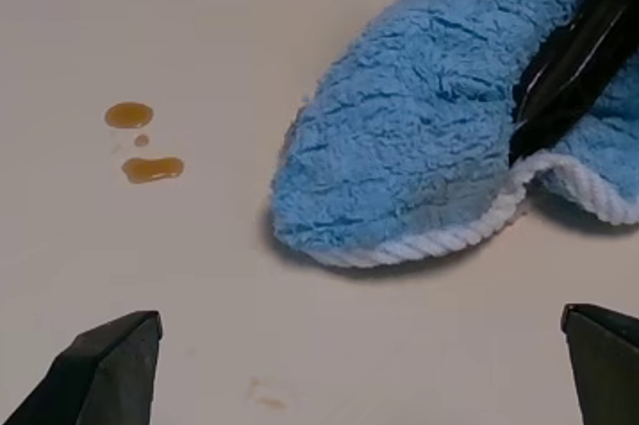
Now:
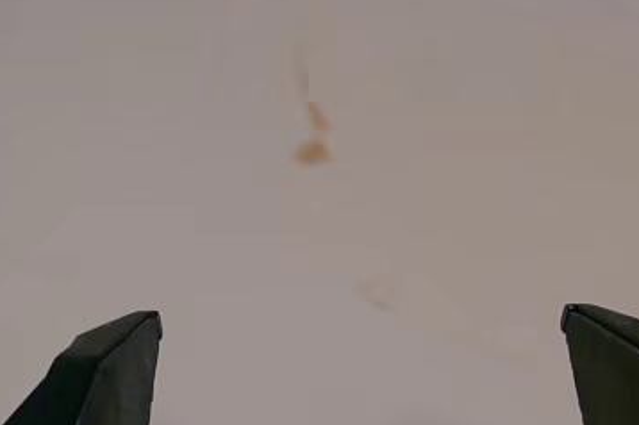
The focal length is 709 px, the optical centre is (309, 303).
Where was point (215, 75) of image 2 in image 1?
[86, 120]
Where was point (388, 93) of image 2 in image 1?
[271, 121]
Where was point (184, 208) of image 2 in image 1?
[62, 272]
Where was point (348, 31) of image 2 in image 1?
[225, 57]
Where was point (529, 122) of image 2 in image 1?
hidden
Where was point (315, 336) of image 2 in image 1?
[212, 401]
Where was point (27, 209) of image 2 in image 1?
out of view
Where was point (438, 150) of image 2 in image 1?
hidden
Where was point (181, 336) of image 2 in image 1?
hidden
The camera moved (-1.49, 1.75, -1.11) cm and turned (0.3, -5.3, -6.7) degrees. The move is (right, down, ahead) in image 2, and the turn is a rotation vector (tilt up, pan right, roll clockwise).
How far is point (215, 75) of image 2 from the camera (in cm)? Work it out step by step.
Match in image 1: (86, 120)
Lens distortion: small
With the camera's turn undone = (86, 120) rotated by (-0.3, 5.3, 6.7) degrees = (178, 108)
Shift in x = 178 - 215 = -37 px
Pixels from centre = 178 - 309 = -131 px
Depth = (focal length * move right - pixels from centre * move ahead) / shift = (709 * (-1.49) - (-131) * (-1.11)) / (-37) = (-1056.41 - 145.41) / (-37) = -1201.82 / (-37) = 32.5 cm
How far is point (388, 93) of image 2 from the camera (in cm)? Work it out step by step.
Match in image 1: (271, 121)
Lens distortion: small
With the camera's turn undone = (271, 121) rotated by (-0.3, 5.3, 6.7) degrees = (358, 125)
Shift in y = 125 - 93 = 32 px
Pixels from centre = 125 - 303 = -178 px
Depth = (focal length * move down - pixels from centre * move ahead) / shift = (709 * 1.75 - (-178) * (-1.11)) / 32 = (1240.75 - 197.58) / 32 = 1043.17 / 32 = 32.6 cm
